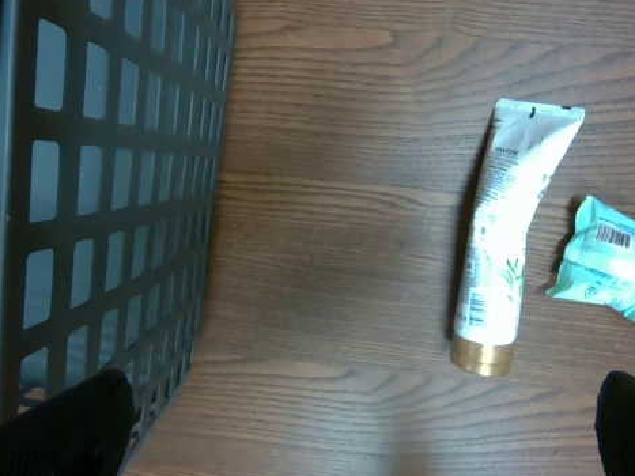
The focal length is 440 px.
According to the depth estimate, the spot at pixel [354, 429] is 39.7 centimetres from the camera.
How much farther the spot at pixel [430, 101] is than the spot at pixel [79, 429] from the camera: 27.3 centimetres.
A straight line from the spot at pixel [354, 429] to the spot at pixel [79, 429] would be 36.0 centimetres long.
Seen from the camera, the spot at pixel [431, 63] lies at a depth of 34.4 centimetres.
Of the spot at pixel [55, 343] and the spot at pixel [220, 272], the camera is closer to the spot at pixel [55, 343].
